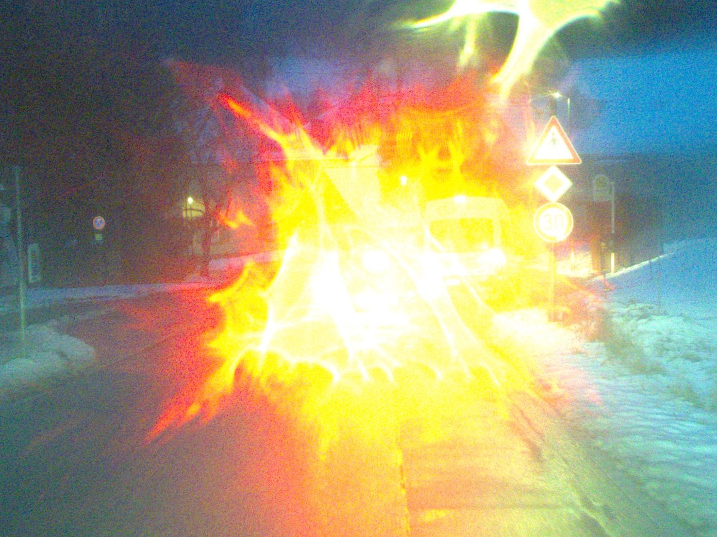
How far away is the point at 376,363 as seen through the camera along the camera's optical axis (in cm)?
2185

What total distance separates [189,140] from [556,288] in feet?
161

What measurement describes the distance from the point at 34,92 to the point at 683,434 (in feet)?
53.5

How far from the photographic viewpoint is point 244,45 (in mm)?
59074

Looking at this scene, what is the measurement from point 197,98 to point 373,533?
5447cm

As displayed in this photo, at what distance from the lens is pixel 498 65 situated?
26.7 metres

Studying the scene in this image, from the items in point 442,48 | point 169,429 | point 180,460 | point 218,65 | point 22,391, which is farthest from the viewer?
point 218,65

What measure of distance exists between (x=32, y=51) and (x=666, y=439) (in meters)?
16.3

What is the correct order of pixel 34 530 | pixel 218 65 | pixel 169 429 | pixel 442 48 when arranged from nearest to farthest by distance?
pixel 34 530 → pixel 169 429 → pixel 442 48 → pixel 218 65

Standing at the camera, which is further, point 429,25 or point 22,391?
point 429,25

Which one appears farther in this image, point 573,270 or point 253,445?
point 573,270

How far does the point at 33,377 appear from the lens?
2214 centimetres

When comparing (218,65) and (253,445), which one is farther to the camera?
(218,65)

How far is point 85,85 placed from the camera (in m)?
31.6

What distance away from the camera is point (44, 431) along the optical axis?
619 inches

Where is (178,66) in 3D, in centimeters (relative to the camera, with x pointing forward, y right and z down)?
(6230, -635, -707)

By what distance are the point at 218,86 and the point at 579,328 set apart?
116 ft

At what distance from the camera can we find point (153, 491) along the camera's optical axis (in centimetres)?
1114

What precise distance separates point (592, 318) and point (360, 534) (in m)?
17.4

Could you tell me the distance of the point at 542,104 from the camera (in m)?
26.8

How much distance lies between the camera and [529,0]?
26609mm

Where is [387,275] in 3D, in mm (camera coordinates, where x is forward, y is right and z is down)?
(21803, 364, 87)

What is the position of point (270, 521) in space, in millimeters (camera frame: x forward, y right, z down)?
(9711, -483, 1384)
